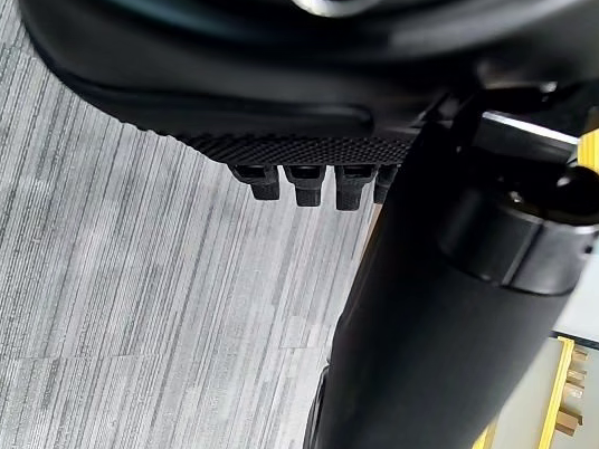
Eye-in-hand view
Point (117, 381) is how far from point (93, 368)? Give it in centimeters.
5.8cm
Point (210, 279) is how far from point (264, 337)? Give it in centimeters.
24.9cm
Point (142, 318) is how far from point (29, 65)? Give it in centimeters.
44.2cm
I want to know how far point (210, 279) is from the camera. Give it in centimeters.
76.7cm
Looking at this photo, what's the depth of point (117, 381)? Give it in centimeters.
66.3cm
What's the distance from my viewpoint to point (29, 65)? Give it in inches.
20.1in
